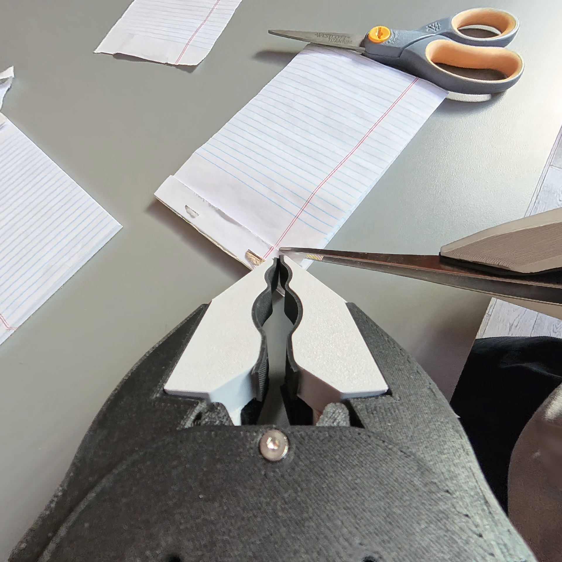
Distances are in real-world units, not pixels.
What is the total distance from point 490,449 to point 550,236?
0.350m

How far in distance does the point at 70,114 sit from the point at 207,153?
0.154 metres

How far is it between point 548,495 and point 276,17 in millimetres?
493

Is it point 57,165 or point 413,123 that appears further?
point 57,165

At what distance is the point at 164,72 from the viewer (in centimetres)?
22.8

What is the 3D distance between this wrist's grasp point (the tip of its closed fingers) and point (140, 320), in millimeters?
103

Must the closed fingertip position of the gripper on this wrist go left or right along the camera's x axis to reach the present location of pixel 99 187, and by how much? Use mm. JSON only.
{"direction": "left", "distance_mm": 150}

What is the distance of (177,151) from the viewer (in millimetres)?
198

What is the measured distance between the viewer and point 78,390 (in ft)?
0.496

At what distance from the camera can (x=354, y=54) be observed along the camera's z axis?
0.667ft

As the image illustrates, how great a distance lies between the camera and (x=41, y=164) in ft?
0.681

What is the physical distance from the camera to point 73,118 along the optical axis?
8.77 inches

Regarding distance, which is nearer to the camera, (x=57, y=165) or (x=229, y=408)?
(x=229, y=408)

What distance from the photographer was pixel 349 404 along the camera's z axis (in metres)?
0.062

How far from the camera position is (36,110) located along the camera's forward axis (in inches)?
9.11

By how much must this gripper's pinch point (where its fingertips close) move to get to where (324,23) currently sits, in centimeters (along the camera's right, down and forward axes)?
(4.1, -22.7, 6.9)

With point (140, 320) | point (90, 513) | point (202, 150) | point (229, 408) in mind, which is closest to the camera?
point (90, 513)

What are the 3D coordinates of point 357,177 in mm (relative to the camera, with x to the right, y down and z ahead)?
(55, -75, 171)

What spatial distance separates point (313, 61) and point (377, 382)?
0.862 ft

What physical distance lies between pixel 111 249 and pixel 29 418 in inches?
4.67

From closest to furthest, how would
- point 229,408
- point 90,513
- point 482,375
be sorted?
point 90,513 → point 229,408 → point 482,375

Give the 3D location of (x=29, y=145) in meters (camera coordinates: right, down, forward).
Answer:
(-0.230, -0.124, 0.216)

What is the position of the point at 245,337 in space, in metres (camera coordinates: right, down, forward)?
(-0.012, 0.019, 0.081)

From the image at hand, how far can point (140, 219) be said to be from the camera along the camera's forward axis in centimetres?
18.3

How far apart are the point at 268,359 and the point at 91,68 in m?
0.337

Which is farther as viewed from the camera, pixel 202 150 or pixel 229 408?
pixel 202 150

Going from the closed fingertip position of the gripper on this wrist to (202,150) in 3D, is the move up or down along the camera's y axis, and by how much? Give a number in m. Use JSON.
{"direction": "up", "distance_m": 0.092}
